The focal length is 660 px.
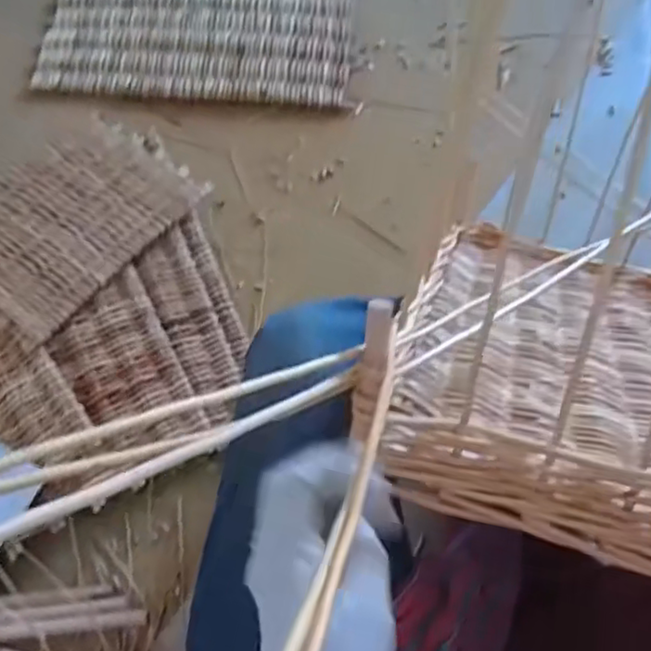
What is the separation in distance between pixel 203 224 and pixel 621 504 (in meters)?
0.71

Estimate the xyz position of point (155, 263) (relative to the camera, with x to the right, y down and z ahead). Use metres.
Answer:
(-0.237, -0.086, 0.915)

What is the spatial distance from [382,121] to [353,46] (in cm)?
15.9

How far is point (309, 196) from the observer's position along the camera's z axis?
1.00 metres

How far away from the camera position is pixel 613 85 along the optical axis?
1054 mm

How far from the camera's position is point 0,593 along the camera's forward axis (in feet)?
2.54

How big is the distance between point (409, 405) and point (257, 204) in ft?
1.92

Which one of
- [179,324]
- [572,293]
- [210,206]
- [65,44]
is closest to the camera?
[572,293]

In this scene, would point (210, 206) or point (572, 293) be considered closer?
point (572, 293)

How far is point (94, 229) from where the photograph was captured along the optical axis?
0.91 metres

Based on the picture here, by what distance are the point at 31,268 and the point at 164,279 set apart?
171 millimetres

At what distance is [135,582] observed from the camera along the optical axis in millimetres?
803

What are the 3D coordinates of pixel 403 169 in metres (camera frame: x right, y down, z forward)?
(0.122, -0.245, 1.026)

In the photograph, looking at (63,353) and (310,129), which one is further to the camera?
(310,129)

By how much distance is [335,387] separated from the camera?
1.262ft

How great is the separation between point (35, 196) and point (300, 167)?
38.7 cm

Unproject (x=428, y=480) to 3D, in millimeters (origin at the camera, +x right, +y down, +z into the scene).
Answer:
(66, 99, 425)

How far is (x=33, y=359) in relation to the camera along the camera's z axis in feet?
2.72

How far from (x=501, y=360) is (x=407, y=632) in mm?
258

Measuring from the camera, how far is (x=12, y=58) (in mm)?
1093

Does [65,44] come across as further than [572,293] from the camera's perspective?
Yes

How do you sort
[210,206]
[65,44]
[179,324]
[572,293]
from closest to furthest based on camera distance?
1. [572,293]
2. [179,324]
3. [210,206]
4. [65,44]

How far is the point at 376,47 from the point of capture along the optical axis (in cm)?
110.3
